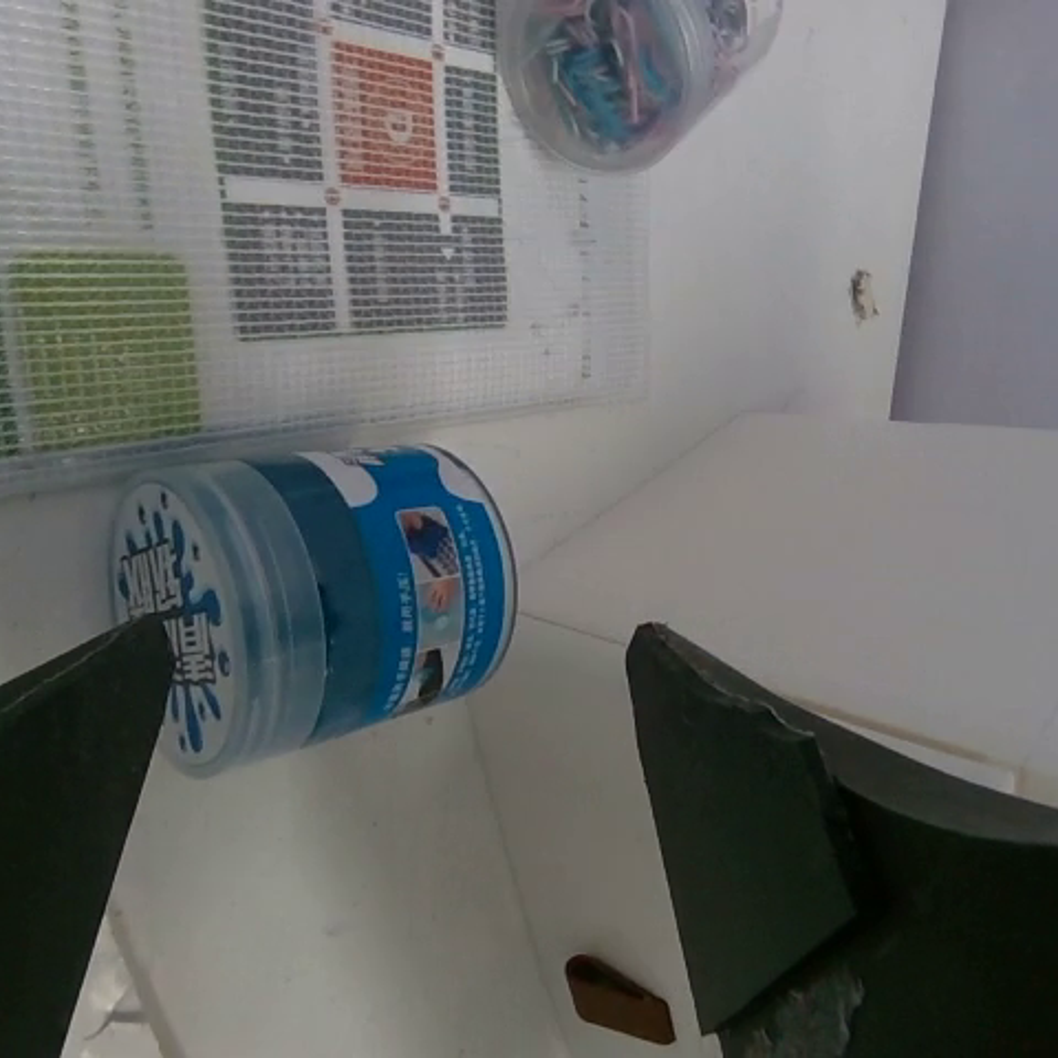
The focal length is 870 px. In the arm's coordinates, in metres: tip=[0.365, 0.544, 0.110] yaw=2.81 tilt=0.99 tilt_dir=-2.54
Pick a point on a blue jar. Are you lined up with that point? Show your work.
Blue jar: pixel (311, 607)
Going straight down, the gripper lands at: (324, 615)
Gap right in the image ≈ -0.002 m
Gap up in the image ≈ 0.002 m
Image right, in the arm's axes = (cos(yaw), sin(yaw)) = (cos(2.81), sin(2.81)) = (-0.946, 0.326)
Image up, in the arm's axes = (-sin(yaw), cos(yaw)) = (-0.326, -0.946)
Move = gap right * image right + gap up * image up = -0.002 * (-0.946, 0.326) + 0.002 * (-0.326, -0.946) = (0.001, -0.003) m
Goal = tip + move = (0.365, 0.544) + (0.001, -0.003) = (0.366, 0.541) m
Distance to move = sqrt(0.001^2 + (-0.003)^2) = 0.003 m
Lined up (within 0.02 m)? 0.003 < 0.02, so yes
